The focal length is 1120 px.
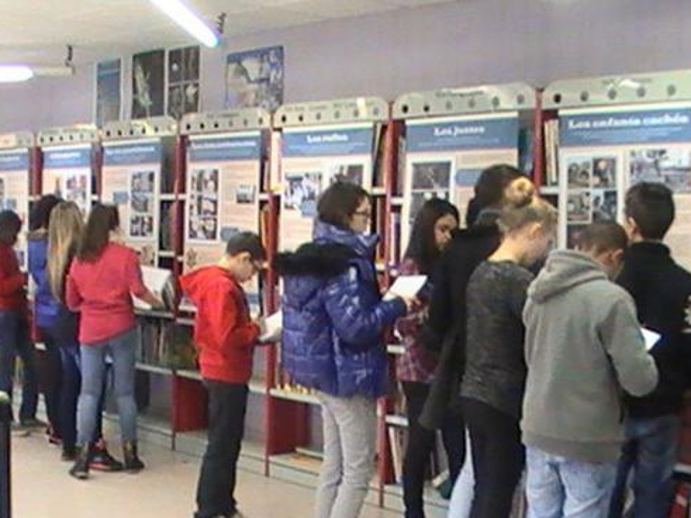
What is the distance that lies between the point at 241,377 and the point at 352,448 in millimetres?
980

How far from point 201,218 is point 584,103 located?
9.68 feet

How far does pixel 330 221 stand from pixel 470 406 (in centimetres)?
99

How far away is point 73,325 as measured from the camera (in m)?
6.88

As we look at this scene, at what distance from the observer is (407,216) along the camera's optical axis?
5759 millimetres

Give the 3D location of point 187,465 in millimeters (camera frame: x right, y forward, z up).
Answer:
(-973, 6906, -1273)

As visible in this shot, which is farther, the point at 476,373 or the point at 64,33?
the point at 64,33

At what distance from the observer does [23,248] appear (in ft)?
29.5

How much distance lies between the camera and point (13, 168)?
9.00 meters

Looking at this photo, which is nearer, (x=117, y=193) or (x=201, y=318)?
(x=201, y=318)

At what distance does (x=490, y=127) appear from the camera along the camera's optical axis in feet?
17.8

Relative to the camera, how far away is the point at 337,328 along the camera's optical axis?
4547 mm

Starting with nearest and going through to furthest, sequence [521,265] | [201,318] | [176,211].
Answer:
[521,265], [201,318], [176,211]

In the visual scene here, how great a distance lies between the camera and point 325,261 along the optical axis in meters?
4.50

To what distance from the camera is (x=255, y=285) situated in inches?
264

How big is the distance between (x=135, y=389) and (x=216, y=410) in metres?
2.79

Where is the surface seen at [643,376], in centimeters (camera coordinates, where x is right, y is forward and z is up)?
(98, 366, -38)

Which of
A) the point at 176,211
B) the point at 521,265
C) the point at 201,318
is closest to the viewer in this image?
the point at 521,265

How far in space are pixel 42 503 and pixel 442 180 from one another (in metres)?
2.72

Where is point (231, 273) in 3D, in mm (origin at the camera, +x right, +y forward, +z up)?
(-546, 5357, -71)

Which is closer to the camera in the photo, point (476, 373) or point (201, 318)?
point (476, 373)

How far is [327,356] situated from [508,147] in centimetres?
147

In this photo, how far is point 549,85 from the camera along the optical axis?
540 cm
